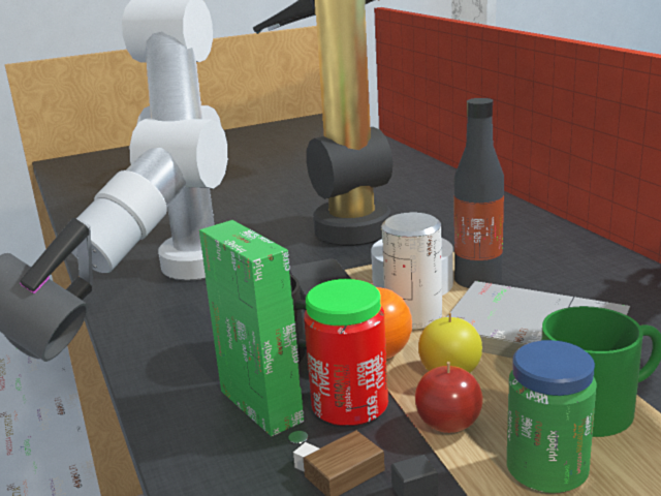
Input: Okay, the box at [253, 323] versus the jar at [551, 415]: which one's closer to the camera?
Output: The jar.
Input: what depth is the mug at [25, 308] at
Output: 73.6 centimeters.
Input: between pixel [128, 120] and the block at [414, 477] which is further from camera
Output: Pixel [128, 120].
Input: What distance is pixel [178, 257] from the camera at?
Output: 105.9 centimeters.
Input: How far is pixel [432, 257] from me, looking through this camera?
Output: 87.1 centimeters.
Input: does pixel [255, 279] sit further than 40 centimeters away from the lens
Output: Yes.
